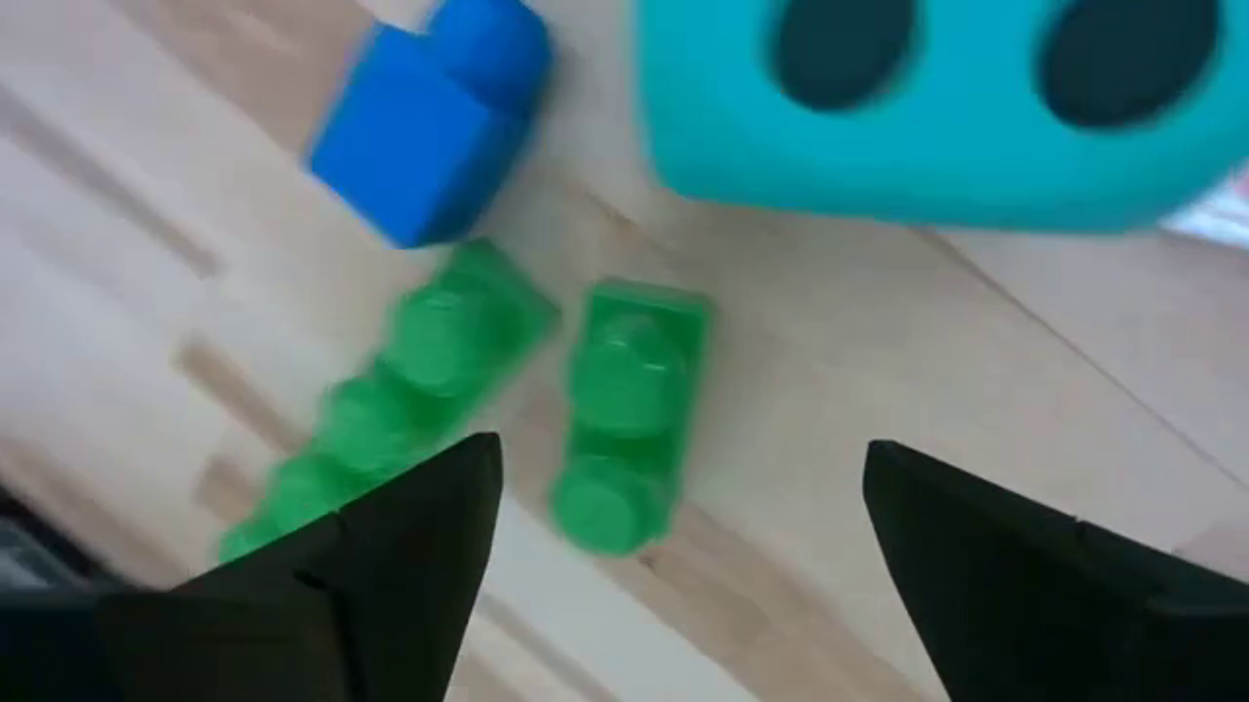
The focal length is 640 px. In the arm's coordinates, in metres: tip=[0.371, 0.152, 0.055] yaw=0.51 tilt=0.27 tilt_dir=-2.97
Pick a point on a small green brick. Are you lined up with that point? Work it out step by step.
Small green brick: at (635, 371)
Spot straight below the gripper: (724, 362)
Gap right in the image: about -0.015 m
Gap up in the image: about 0.007 m
Image right, in the arm's axes = (cos(yaw), sin(yaw)) = (cos(0.51), sin(0.51)) = (0.873, 0.488)
Image up, in the arm's axes = (-sin(yaw), cos(yaw)) = (-0.488, 0.873)
Move = gap right * image right + gap up * image up = -0.015 * (0.873, 0.488) + 0.007 * (-0.488, 0.873) = (-0.017, -0.001) m
New position = tip + move = (0.371, 0.152) + (-0.017, -0.001) = (0.354, 0.151) m
Distance to move = sqrt((-0.017)^2 + (-0.001)^2) = 0.017 m
Lined up (within 0.02 m)? 0.017 < 0.02, so yes
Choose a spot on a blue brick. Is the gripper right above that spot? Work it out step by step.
Blue brick: at (418, 145)
Spot straight below the gripper: (724, 362)
Gap right in the image: about -0.065 m
Gap up in the image: about 0.054 m
Image right, in the arm's axes = (cos(yaw), sin(yaw)) = (cos(0.51), sin(0.51)) = (0.873, 0.488)
Image up, in the arm's axes = (-sin(yaw), cos(yaw)) = (-0.488, 0.873)
Move = gap right * image right + gap up * image up = -0.065 * (0.873, 0.488) + 0.054 * (-0.488, 0.873) = (-0.083, 0.015) m
New position = tip + move = (0.371, 0.152) + (-0.083, 0.015) = (0.288, 0.167) m
Distance to move = sqrt((-0.083)^2 + 0.015^2) = 0.084 m
Lined up (within 0.02 m)? 0.084 >= 0.02, so no
